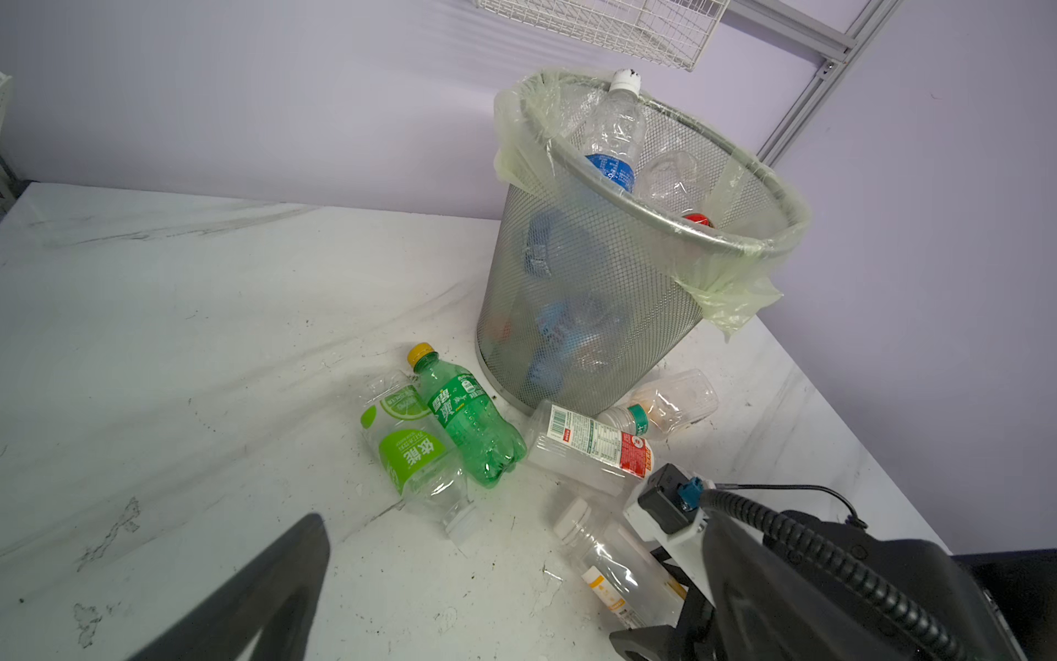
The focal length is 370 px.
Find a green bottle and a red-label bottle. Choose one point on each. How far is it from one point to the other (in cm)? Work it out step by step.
Green bottle: at (468, 423), depth ~ 36.3 cm
Red-label bottle: at (589, 444), depth ~ 37.9 cm
Offset across the image ~ 12.4 cm
Depth offset = 37.9 - 36.3 = 1.6 cm
Distance = sqrt(offset across the image**2 + depth offset**2) = sqrt(12.4**2 + 1.6**2) = 12.5 cm
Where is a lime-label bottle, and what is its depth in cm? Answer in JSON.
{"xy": [412, 452], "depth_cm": 32.7}
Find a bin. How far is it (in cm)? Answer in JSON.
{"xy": [577, 298], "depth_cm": 32.0}
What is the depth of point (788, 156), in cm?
76.5
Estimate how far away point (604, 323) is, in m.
0.327
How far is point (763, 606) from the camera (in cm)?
7.3
